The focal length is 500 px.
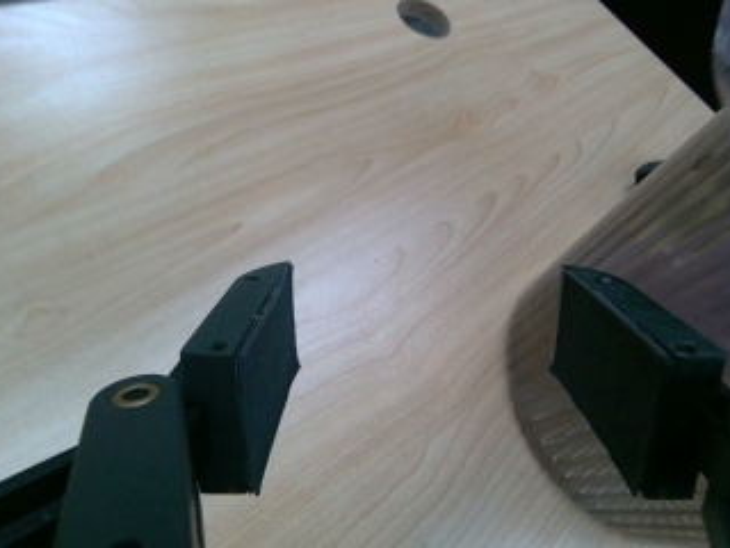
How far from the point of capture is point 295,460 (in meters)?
0.225

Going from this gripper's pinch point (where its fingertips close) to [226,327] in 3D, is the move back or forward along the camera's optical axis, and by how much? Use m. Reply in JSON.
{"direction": "back", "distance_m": 0.036}

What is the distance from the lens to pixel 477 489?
243mm

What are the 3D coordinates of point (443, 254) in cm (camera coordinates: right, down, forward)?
(4.9, -1.2, 30.5)

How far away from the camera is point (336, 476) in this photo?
0.227 meters

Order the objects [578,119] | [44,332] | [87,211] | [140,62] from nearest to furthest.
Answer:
[44,332] < [87,211] < [140,62] < [578,119]

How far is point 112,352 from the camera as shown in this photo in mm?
224

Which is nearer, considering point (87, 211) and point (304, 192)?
point (87, 211)

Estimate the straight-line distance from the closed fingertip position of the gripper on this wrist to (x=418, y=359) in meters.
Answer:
0.159

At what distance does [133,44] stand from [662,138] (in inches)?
17.27

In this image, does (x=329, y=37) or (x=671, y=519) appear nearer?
(x=671, y=519)

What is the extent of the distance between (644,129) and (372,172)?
0.287 metres

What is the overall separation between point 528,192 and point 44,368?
306 millimetres

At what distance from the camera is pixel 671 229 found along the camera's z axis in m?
0.183

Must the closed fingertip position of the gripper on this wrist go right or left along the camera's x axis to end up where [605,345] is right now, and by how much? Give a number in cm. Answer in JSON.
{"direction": "right", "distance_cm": 2.7}

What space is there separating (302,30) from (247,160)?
132 millimetres

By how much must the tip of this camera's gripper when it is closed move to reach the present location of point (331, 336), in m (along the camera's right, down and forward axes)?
(-0.031, 0.025, 0.145)

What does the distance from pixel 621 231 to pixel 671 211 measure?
1.07 inches

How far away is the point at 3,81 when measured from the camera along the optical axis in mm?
271

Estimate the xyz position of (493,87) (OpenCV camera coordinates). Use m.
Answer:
(0.106, -0.152, 0.400)

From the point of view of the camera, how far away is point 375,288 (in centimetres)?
27.9

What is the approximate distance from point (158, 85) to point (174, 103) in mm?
16

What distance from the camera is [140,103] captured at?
0.290m

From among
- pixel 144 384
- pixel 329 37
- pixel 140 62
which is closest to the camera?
pixel 144 384

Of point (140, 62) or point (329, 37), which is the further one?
point (329, 37)

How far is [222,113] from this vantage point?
1.001 feet

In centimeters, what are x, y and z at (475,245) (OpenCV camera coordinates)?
(7.1, -1.8, 31.6)
